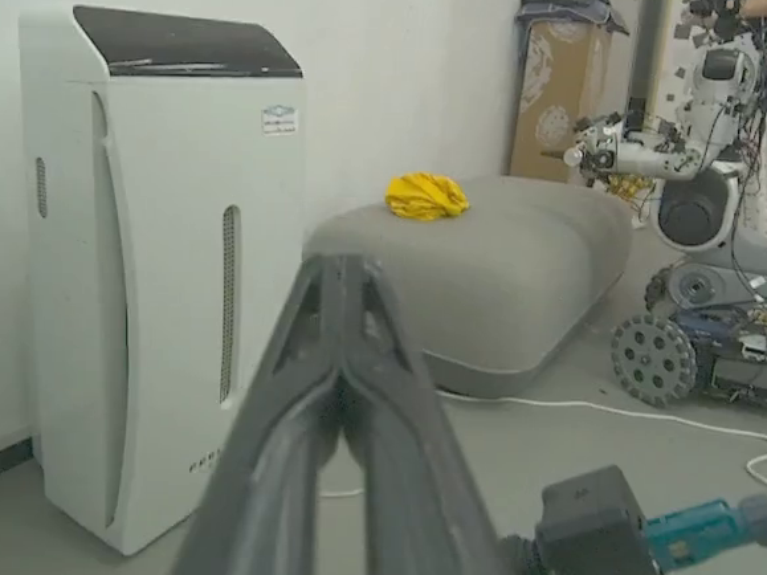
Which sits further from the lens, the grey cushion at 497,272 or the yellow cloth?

The yellow cloth.

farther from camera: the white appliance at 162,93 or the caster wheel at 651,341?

The caster wheel.

